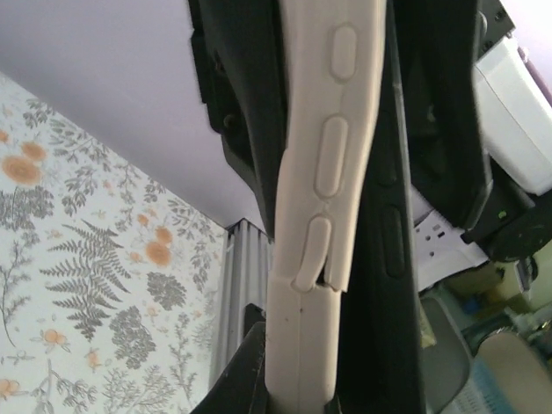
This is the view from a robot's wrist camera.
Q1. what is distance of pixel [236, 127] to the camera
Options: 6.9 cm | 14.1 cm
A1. 14.1 cm

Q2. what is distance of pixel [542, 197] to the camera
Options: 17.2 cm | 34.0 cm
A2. 34.0 cm

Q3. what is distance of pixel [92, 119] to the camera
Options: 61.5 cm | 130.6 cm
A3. 61.5 cm

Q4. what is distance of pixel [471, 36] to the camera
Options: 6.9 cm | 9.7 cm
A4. 9.7 cm

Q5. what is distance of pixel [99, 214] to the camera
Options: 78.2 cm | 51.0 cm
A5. 51.0 cm

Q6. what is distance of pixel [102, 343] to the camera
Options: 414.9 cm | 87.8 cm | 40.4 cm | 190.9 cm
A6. 40.4 cm

